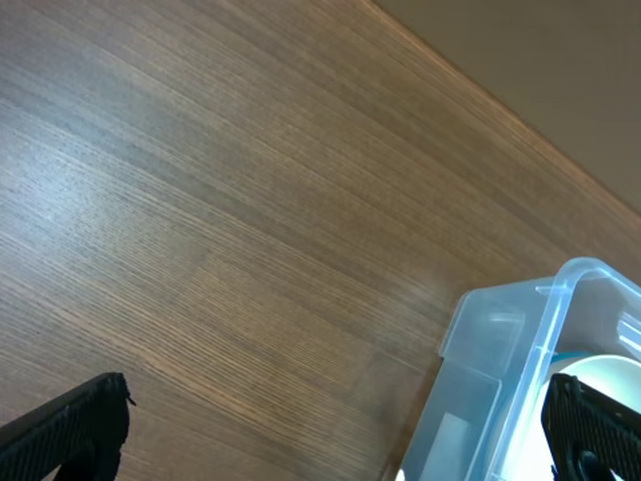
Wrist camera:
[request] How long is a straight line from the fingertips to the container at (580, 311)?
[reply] around 30.9 cm
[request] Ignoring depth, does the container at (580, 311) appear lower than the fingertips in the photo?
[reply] no
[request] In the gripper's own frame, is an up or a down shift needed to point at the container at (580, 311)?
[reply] down
